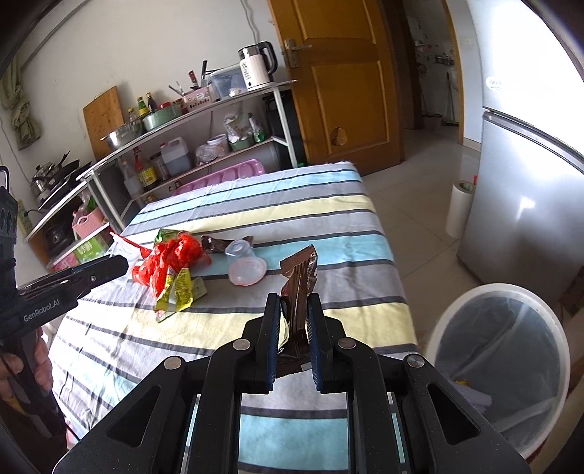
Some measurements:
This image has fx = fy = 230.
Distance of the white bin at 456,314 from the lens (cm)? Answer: roughly 20.2 centimetres
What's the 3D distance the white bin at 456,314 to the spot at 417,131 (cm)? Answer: roughly 286.5 centimetres
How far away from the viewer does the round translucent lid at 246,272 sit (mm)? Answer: roughly 265 millimetres
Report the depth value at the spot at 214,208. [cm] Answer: roughly 42.7 centimetres
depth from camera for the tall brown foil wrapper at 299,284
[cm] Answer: roughly 12.0 centimetres
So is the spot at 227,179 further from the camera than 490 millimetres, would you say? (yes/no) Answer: yes
